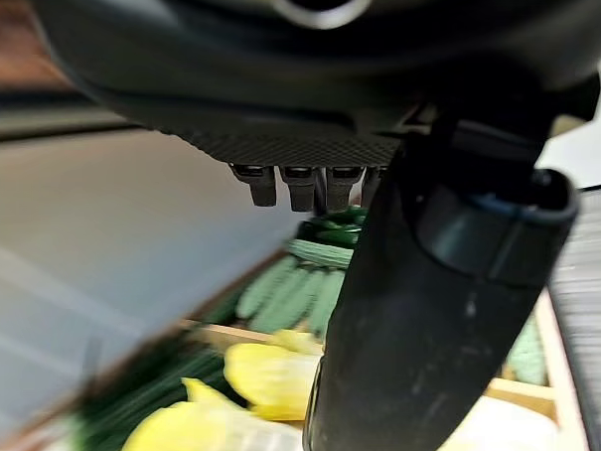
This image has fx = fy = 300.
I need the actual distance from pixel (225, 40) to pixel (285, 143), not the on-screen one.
3.3 centimeters
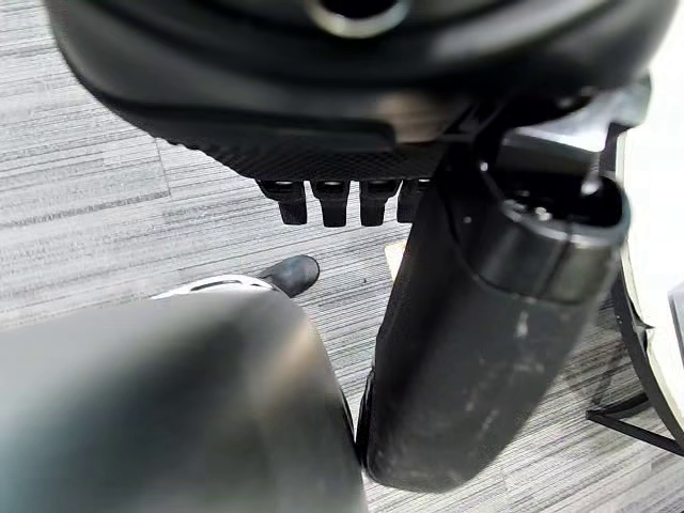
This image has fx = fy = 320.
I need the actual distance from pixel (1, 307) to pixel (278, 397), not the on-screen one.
69.5 centimeters
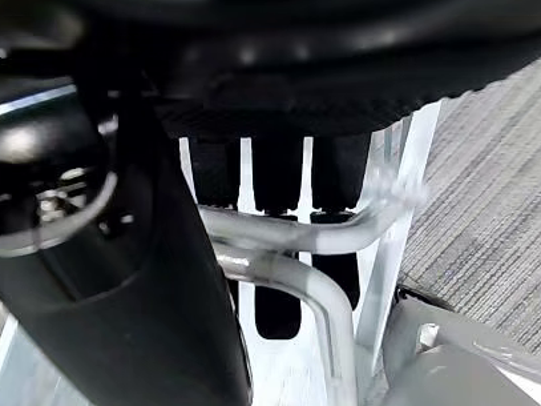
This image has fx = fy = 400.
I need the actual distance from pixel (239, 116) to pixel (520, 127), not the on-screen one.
66.2 centimeters
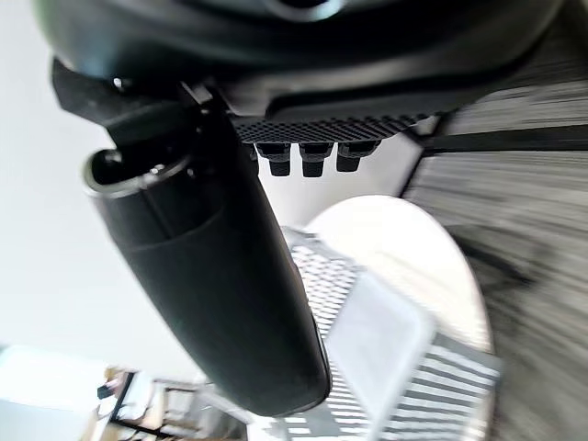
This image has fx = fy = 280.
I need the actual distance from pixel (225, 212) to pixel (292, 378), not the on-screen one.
6.0 centimeters
